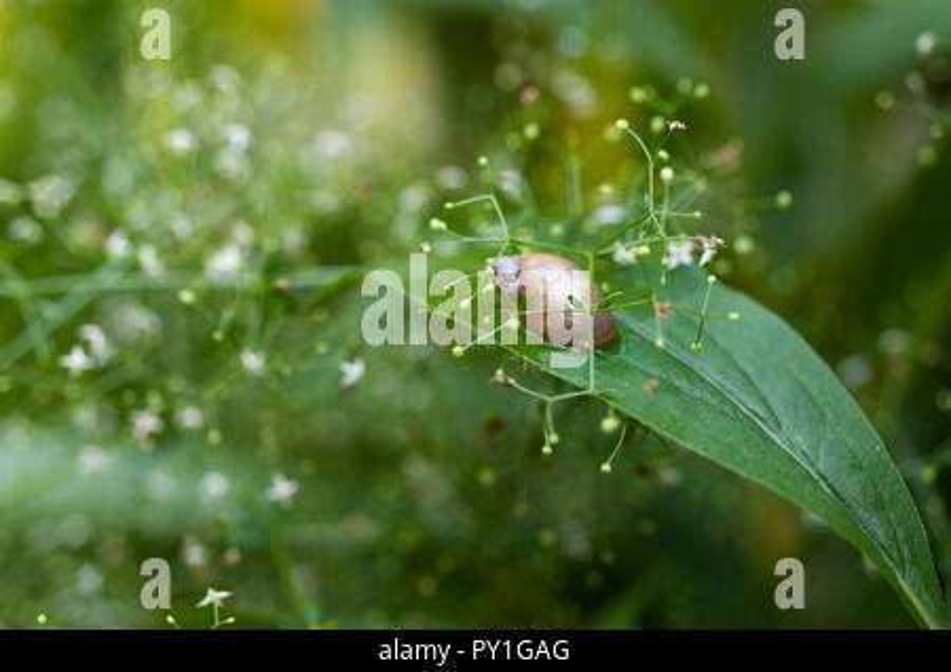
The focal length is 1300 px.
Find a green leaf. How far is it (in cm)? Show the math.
Location: (768, 421)
Opposite edges: (611, 286), (945, 616)
Size in the image = sqrt((945 - 611)^2 + (616 - 286)^2) = 470 px
Physical size: about 4.7 cm
Distance = focal length * physical size / size in the image = 1300 * 4.7 / 470 = 13.0 cm
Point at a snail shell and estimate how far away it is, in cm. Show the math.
Location: (552, 299)
Opposite edges: (491, 258), (611, 341)
Size in the image = sqrt((611 - 491)^2 + (341 - 258)^2) = 146 px
Physical size: about 1.5 cm
Distance = focal length * physical size / size in the image = 1300 * 1.5 / 146 = 13.4 cm
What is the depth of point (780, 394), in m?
0.133
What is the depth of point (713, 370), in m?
0.134
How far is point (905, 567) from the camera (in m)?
0.125
